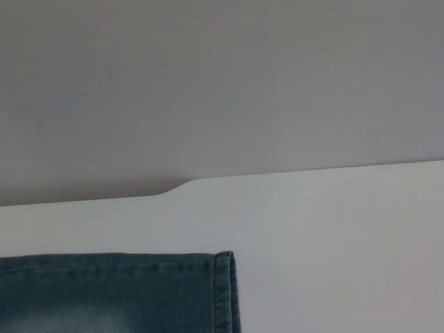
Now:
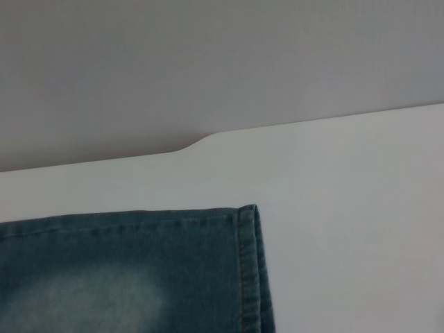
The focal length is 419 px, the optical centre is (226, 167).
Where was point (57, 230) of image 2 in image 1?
[33, 270]
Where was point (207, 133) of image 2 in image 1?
[189, 178]
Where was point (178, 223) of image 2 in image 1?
[155, 267]
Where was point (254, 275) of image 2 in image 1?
[228, 322]
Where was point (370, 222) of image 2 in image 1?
[340, 273]
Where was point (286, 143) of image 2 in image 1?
[264, 192]
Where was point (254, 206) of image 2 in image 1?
[231, 253]
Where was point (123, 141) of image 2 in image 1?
[106, 183]
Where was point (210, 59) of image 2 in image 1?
[195, 111]
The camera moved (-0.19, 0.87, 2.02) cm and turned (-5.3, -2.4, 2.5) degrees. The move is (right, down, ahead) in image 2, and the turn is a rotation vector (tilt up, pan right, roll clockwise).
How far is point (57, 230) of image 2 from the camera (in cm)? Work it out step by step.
In image 1: (33, 270)
Lens distortion: small
With the camera's turn undone = (33, 270) rotated by (5.3, 2.4, -2.5) degrees = (61, 236)
Shift in y = 236 - 230 = 6 px, too small to triangulate
Depth ≈ 48.2 cm
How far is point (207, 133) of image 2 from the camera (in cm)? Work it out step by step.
In image 1: (189, 178)
Lens distortion: small
With the camera's turn undone = (189, 178) rotated by (5.3, 2.4, -2.5) degrees = (206, 140)
Shift in y = 140 - 133 = 7 px, too small to triangulate
Depth ≈ 52.8 cm
